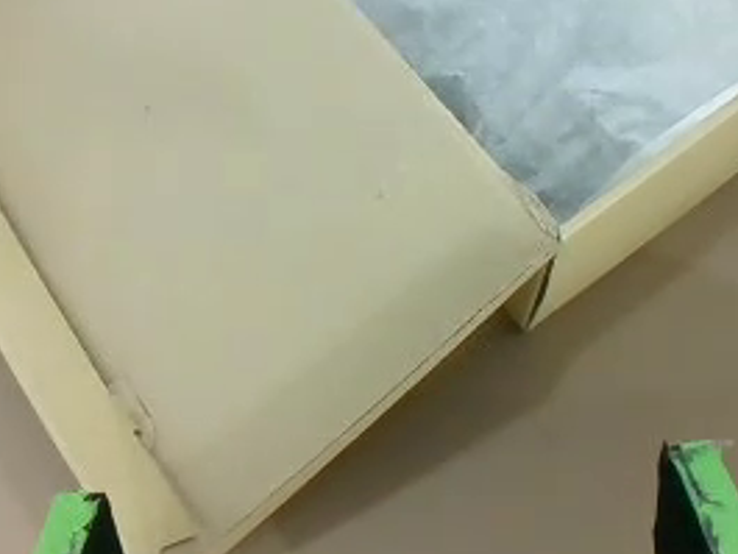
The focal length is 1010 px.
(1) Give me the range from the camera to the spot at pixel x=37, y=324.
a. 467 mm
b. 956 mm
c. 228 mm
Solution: a.
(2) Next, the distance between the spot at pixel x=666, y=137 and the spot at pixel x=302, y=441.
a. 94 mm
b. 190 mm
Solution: b.
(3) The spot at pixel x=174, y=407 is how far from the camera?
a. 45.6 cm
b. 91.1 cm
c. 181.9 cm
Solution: a.
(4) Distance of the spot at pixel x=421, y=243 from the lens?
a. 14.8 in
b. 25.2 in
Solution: a.
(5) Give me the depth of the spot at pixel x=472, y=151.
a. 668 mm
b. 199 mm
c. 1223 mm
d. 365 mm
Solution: d.
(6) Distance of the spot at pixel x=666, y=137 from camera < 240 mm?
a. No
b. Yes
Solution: a.
